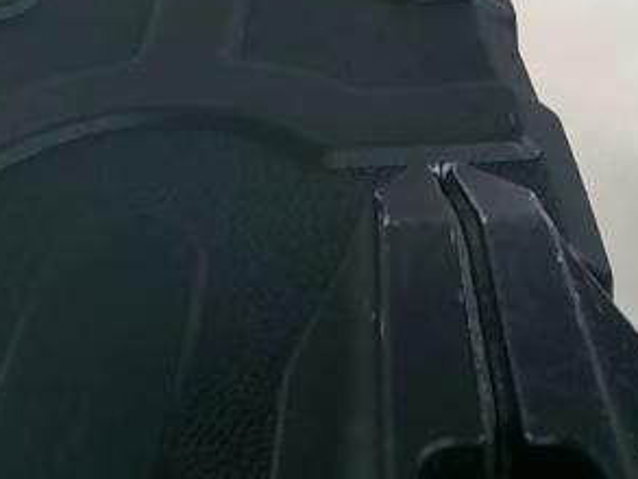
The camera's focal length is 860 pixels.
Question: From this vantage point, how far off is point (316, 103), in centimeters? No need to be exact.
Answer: 14

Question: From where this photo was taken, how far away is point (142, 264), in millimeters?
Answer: 117

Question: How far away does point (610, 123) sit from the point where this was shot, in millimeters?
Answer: 220

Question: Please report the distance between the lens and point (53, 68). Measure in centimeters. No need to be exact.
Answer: 16

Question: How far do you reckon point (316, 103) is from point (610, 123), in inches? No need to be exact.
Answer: 4

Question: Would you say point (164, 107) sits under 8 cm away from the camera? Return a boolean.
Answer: false

